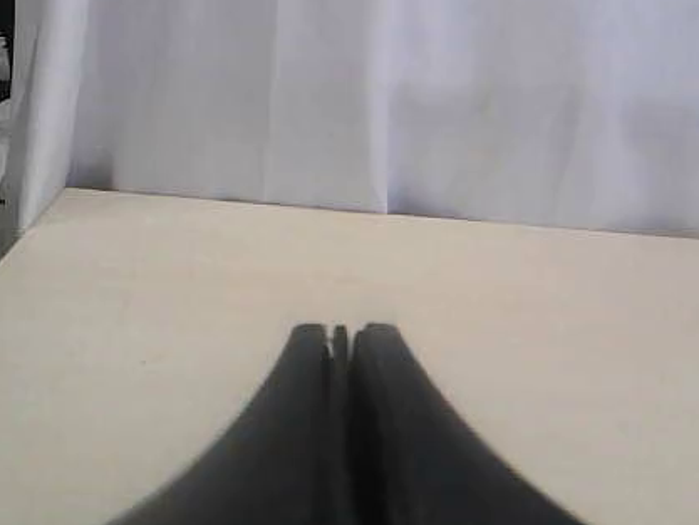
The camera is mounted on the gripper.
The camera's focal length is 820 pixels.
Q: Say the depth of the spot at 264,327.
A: 53.7 cm
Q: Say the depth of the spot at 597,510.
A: 40.1 cm
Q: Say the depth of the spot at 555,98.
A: 65.3 cm
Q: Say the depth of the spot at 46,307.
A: 54.9 cm
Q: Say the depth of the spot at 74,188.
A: 71.8 cm
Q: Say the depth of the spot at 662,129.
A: 66.1 cm
